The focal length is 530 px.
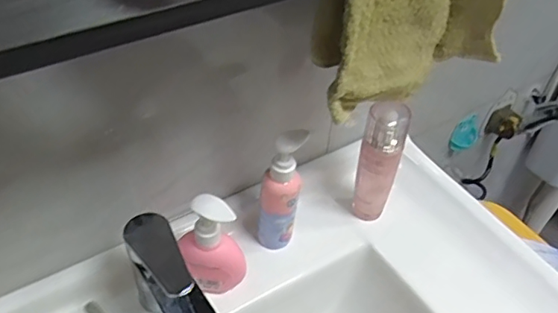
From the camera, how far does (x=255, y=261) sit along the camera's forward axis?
621 mm

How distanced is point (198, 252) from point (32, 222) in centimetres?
20.3

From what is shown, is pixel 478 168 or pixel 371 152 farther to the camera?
pixel 478 168

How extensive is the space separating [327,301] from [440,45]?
0.311m

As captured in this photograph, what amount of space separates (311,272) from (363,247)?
0.222 feet

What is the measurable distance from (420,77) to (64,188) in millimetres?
400

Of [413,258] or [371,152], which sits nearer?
[371,152]

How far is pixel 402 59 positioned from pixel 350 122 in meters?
0.288

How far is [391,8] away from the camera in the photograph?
424mm

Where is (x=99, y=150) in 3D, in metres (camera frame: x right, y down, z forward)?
(-0.199, -0.006, 0.591)

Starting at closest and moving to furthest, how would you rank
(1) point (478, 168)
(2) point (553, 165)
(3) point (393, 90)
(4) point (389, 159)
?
(3) point (393, 90), (4) point (389, 159), (1) point (478, 168), (2) point (553, 165)

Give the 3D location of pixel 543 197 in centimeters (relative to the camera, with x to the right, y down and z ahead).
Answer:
(62.5, 9.8, 125.7)

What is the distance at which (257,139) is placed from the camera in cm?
67.7

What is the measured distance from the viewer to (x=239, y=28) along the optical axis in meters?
0.639

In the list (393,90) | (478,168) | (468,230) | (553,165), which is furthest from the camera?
(553,165)

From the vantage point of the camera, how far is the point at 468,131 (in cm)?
89.7

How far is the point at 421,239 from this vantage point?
25.42 inches

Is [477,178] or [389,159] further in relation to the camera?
[477,178]

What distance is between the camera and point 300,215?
0.651m

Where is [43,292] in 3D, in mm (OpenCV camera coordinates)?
(-242, 140, 547)

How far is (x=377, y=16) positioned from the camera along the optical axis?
16.54 inches

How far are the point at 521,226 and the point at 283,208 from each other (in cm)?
40.7

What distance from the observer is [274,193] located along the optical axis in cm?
56.1
